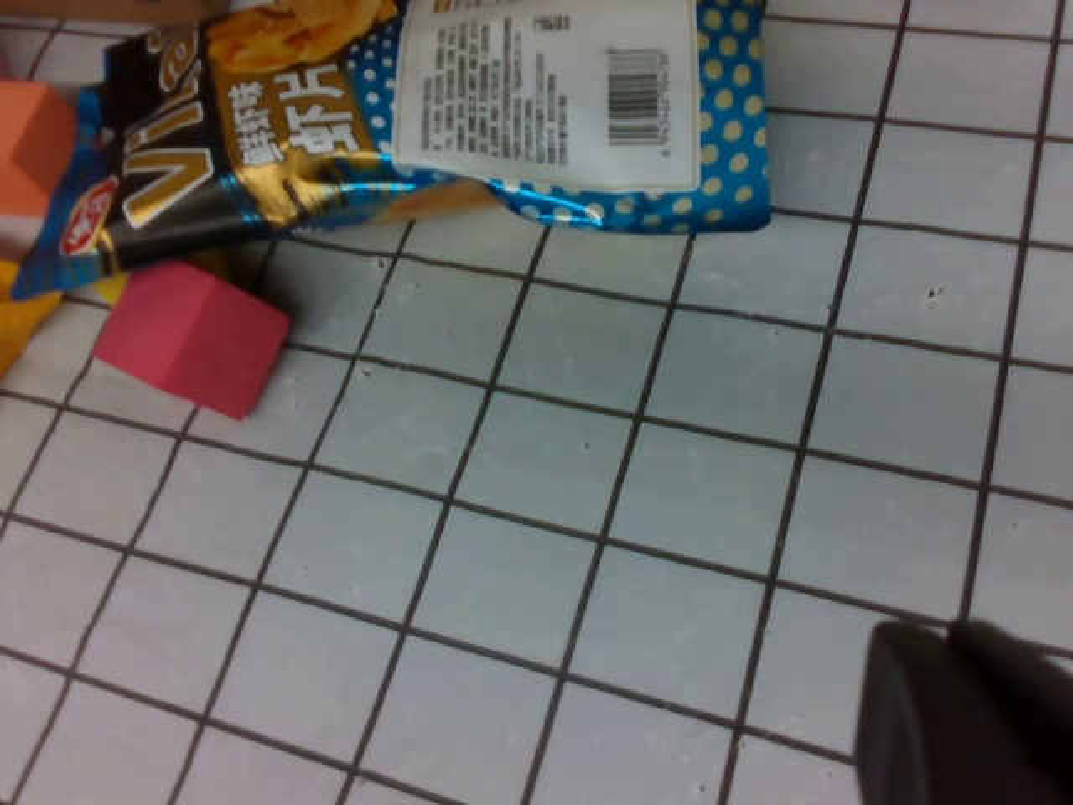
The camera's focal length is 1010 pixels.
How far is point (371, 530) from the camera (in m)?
0.30
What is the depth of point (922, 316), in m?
0.29
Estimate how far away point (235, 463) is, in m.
0.32
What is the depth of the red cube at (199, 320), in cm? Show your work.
Physical size ≈ 3.5 cm
Opposite edges: (167, 392), (219, 279)
Size in the image = √((219 - 167)² + (392 - 279)²) = 124 px
Distance from the camera = focal length · physical size / size in the image = 1010 · 3.5 / 124 = 28.5 cm
